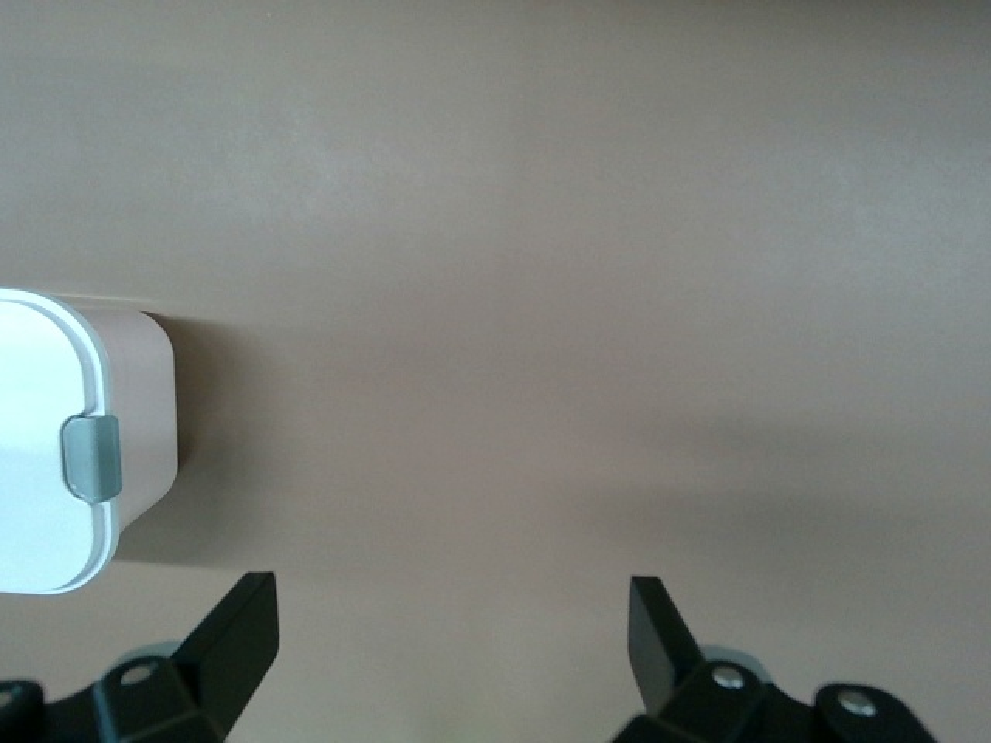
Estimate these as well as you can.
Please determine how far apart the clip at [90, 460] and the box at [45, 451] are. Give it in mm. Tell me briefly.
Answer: Looks like 36 millimetres.
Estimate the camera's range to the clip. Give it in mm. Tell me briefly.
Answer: The camera is 433 millimetres from the clip.
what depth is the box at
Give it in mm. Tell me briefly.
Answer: I'd say 437 millimetres.
